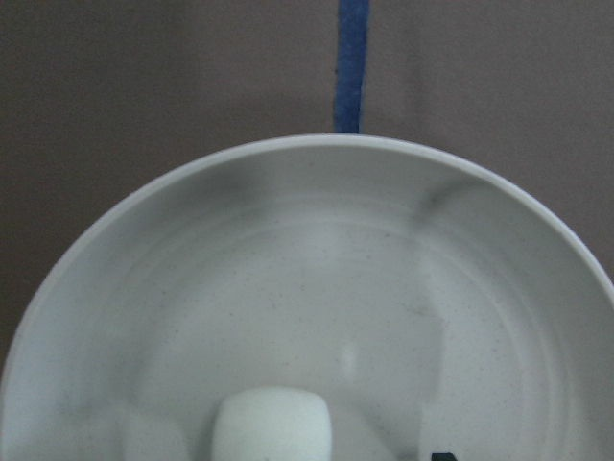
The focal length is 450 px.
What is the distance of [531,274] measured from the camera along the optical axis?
14.2 centimetres

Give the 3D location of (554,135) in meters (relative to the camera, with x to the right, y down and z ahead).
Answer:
(0.084, -0.033, 0.151)

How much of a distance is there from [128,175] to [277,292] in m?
0.063

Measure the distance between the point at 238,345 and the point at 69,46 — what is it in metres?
0.111

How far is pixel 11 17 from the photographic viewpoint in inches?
5.41

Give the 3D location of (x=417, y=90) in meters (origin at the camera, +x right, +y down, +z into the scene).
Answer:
(0.036, -0.047, 0.146)

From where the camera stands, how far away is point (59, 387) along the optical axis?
0.136 m

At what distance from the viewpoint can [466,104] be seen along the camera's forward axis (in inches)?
5.81

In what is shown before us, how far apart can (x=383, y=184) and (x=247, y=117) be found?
0.162 ft

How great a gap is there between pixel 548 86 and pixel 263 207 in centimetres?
10.3

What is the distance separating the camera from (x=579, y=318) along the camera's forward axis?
14.0 cm

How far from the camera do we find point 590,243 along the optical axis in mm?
157

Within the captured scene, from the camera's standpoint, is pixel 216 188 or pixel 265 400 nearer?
pixel 216 188

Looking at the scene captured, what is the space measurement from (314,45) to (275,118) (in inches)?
1.02

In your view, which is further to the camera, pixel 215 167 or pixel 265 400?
pixel 265 400

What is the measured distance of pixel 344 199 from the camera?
0.461ft

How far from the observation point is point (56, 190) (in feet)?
0.481

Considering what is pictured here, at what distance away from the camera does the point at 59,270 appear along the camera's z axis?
0.390 feet

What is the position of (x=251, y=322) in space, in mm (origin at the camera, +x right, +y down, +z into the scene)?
(-19, 30, 153)

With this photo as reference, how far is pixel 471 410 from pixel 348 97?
0.117m

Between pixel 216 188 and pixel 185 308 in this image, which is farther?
pixel 185 308
